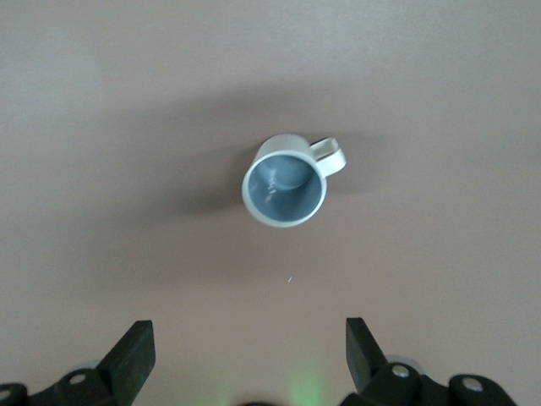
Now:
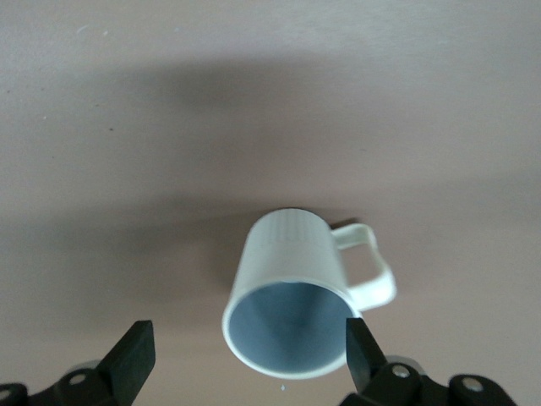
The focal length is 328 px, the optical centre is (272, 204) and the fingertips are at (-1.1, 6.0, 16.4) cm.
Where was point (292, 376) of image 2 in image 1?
[292, 223]
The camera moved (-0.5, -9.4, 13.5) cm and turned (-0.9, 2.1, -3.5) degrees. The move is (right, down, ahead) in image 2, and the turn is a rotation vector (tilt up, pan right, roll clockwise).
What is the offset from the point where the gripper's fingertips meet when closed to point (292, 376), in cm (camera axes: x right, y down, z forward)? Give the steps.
Match in image 1: (292, 223)
Lens distortion: small
Without the rotation = (292, 223) rotated by (0.9, -2.1, 3.5) degrees = (279, 219)
Shift in y = 219 - 376 = -157 px
Pixels from centre = 219 - 204 = 15 px
Depth = (focal length * move down - pixels from centre * move ahead) / shift = (328 * (-9.4) - 15 * 13.5) / (-157) = (-3083.2 - 202.5) / (-157) = -3285.7 / (-157) = 20.9 cm
Right of the camera ~ 1.2 cm
Down from the camera ~ 11.1 cm
Offset = (right, down, depth) - fingertips = (1.2, 11.1, 20.9) - (-1.1, 6.0, 16.4) = (2.3, 5.1, 4.5) cm
Is that point where the fingertips would close? no
